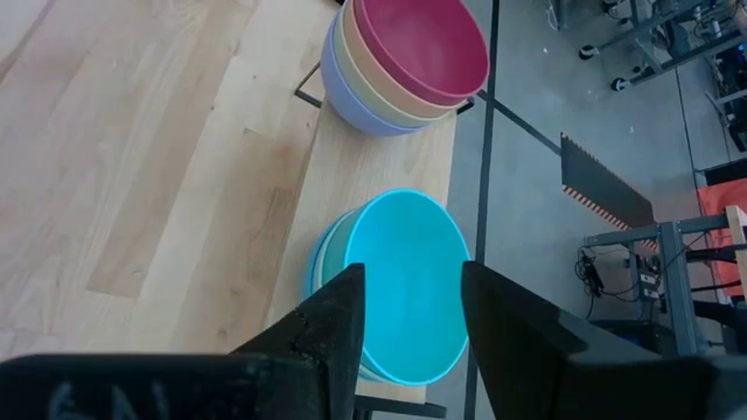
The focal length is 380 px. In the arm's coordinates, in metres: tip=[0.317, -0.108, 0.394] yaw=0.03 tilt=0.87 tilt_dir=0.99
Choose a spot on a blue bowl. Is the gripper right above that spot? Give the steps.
Blue bowl: pixel (356, 114)
Where the gripper would land: (184, 321)
Error right in the image ≈ 0.100 m
Error up in the image ≈ 0.199 m
Image right, in the arm's axes = (cos(yaw), sin(yaw)) = (cos(0.03), sin(0.03)) = (1.000, 0.030)
Image up, in the arm's axes = (-sin(yaw), cos(yaw)) = (-0.030, 1.000)
Move = error right × image right + error up × image up = 0.100 × (1.000, 0.030) + 0.199 × (-0.030, 1.000) = (0.094, 0.202) m
New position = tip + move = (0.317, -0.108) + (0.094, 0.202) = (0.411, 0.094) m
Distance to move = √(0.094² + 0.202²) = 0.223 m
Lined up (within 0.02 m)? 0.223 ≥ 0.02, so no
